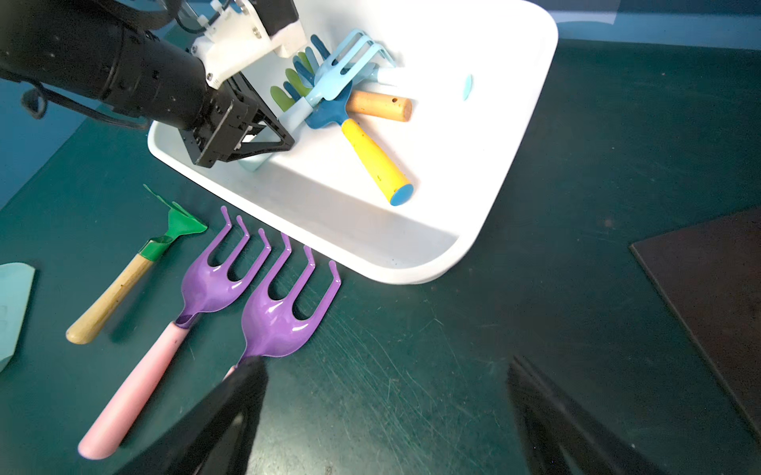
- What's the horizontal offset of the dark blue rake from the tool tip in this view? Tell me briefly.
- Best guess: 59 millimetres to the left.
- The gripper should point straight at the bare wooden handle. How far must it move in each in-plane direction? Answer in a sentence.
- I'd say 3 millimetres to the left and 69 millimetres up.
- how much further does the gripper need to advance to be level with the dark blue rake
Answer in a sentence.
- I'd say 261 millimetres.
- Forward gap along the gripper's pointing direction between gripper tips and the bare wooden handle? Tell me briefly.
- Close to 257 millimetres.
